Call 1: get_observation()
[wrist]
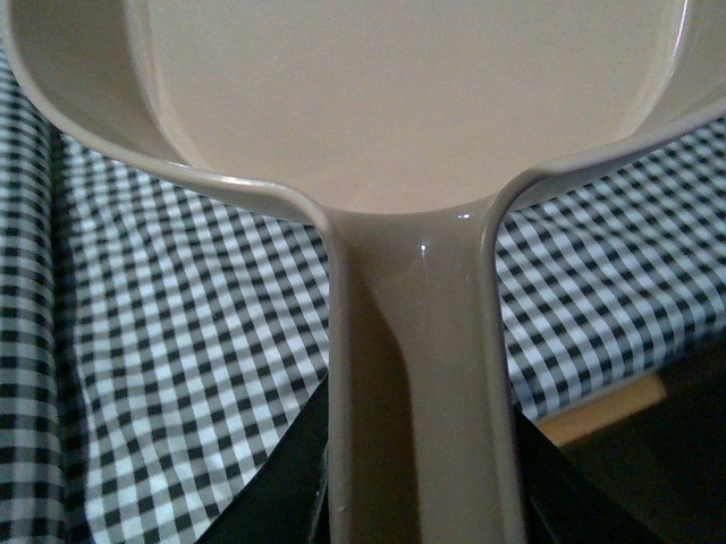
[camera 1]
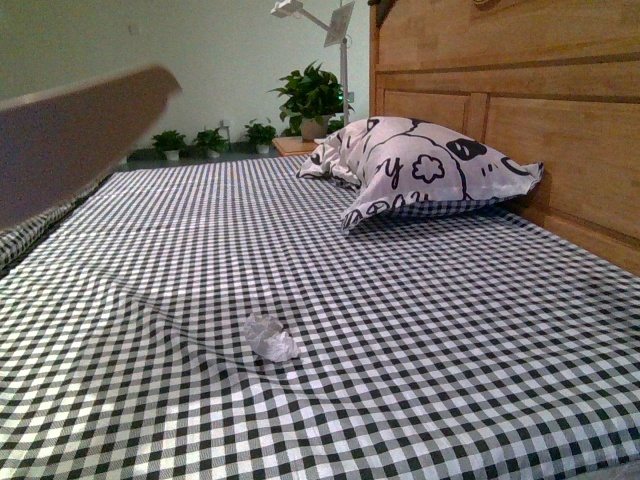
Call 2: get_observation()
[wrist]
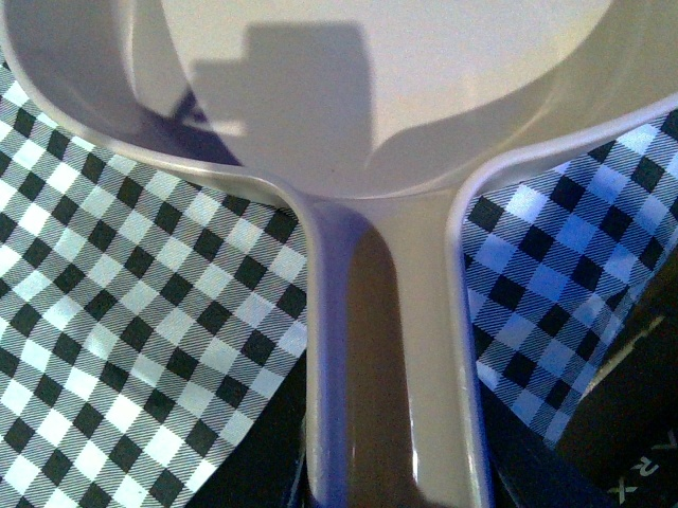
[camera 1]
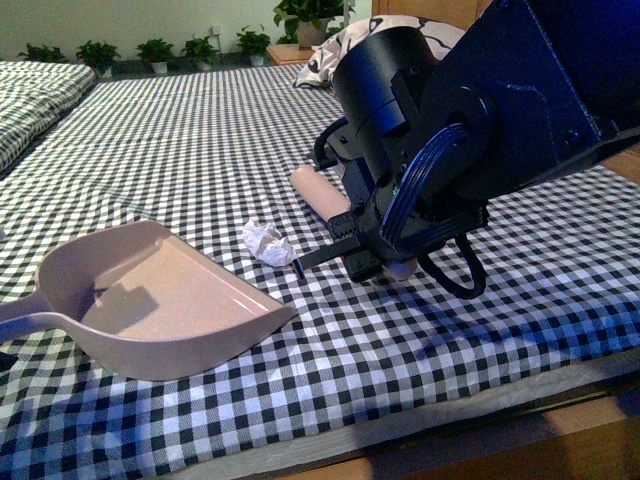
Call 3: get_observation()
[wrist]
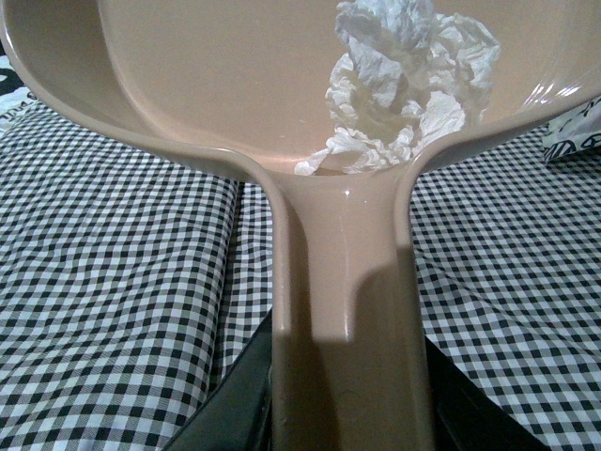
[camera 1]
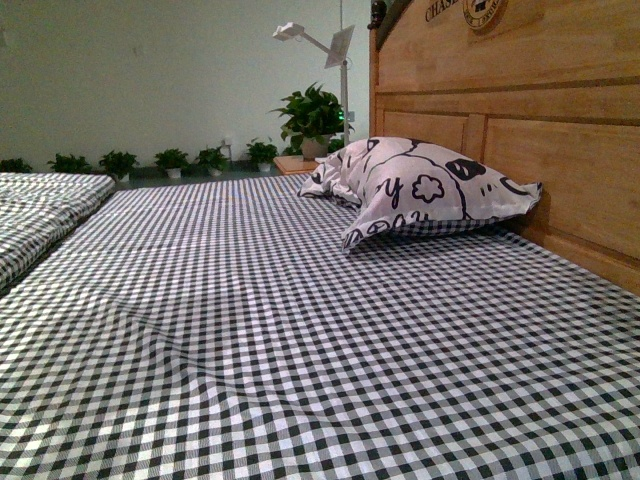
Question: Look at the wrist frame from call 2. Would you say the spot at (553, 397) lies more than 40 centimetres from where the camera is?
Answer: no

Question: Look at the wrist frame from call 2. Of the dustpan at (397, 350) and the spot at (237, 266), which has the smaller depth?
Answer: the dustpan at (397, 350)

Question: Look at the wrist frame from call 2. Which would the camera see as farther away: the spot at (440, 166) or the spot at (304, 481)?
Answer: the spot at (440, 166)

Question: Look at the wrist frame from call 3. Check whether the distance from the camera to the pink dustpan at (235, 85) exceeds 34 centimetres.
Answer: no

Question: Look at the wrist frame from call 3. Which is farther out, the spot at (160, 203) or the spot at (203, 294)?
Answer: the spot at (160, 203)

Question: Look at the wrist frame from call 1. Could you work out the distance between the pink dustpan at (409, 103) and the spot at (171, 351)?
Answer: 29.3 centimetres

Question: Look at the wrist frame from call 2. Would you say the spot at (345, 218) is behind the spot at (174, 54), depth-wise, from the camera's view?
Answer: no

